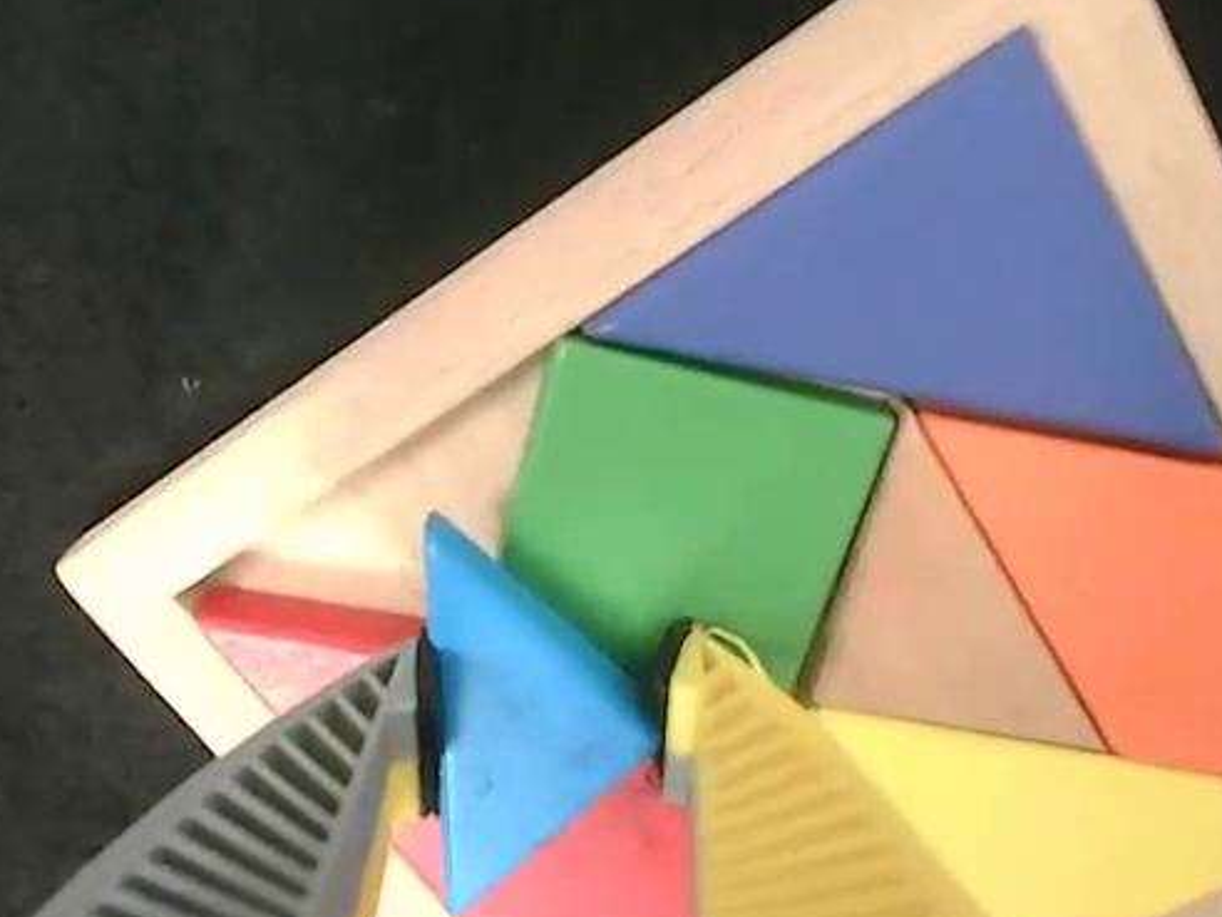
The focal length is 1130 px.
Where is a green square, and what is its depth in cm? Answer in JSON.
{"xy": [681, 490], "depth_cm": 12.0}
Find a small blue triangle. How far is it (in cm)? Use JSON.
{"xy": [545, 726], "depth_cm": 11.8}
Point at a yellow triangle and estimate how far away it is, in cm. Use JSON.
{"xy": [1079, 846], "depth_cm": 13.5}
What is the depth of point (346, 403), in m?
0.12
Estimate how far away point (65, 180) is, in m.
0.11
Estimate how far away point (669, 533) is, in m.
0.12
